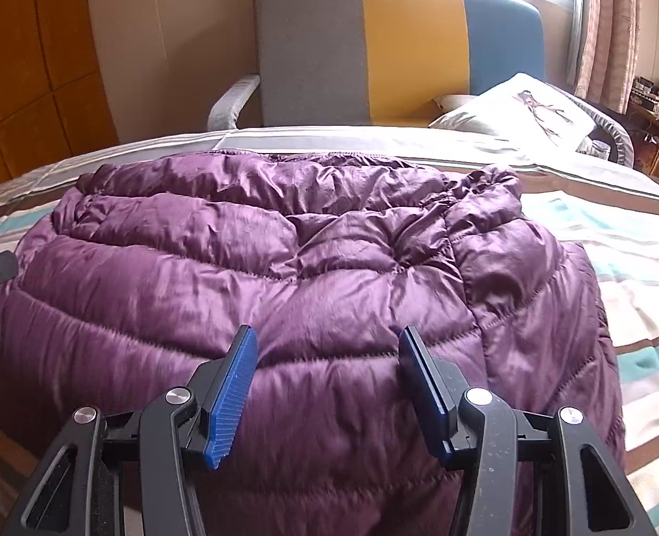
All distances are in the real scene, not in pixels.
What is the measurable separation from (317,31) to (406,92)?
1.206ft

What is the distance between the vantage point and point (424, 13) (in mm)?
832

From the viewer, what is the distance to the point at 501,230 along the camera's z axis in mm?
160

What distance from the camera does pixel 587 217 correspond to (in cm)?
28.2

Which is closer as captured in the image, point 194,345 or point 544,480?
point 544,480

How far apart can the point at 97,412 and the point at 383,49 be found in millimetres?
1160

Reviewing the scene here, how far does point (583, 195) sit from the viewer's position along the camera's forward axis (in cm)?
31.6

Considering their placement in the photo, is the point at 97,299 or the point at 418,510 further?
the point at 97,299

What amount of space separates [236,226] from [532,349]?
15.2 centimetres

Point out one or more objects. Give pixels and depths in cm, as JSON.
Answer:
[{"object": "purple jacket", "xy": [274, 280], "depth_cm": 14.9}]

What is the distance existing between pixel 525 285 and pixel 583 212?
0.866 ft

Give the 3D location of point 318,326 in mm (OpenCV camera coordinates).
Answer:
(-4, 22, 122)

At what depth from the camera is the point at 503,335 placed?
0.393ft

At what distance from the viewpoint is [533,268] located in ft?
0.450

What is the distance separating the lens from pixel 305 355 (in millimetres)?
116

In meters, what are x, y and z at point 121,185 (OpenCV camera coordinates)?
(-0.167, -0.064, 0.220)

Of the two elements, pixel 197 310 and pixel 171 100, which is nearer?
pixel 197 310

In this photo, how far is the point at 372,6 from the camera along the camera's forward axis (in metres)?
0.829
